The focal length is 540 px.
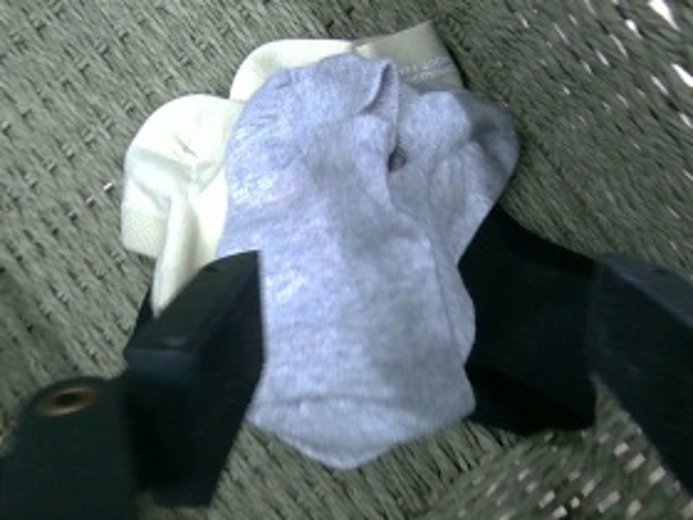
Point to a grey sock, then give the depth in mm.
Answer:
[352, 206], 169 mm

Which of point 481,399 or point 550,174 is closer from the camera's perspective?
point 481,399

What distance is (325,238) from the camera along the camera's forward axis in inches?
6.73

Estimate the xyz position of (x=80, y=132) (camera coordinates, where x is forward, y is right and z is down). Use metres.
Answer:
(0.231, -0.111, -0.053)

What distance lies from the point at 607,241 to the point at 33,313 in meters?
0.24

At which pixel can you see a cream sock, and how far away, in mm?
(179,169), 211 mm

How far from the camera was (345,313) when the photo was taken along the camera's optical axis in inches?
6.74

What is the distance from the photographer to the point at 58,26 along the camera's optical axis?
0.23m

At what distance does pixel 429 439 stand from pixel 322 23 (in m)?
0.18

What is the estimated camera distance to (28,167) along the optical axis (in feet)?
0.76

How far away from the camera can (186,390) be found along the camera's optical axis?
68 mm

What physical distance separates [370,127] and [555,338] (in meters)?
0.09

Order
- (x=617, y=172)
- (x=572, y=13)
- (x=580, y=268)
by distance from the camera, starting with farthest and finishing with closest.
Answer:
(x=580, y=268), (x=617, y=172), (x=572, y=13)

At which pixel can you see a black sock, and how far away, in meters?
(525,318), 0.175 meters

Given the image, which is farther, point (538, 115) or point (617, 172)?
point (538, 115)

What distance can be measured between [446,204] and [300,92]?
0.06 m

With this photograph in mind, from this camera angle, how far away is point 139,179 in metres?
0.21

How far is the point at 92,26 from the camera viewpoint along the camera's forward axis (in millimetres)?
230

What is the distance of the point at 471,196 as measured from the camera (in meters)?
0.20

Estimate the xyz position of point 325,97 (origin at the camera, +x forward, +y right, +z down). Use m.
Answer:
(0.175, -0.007, -0.053)
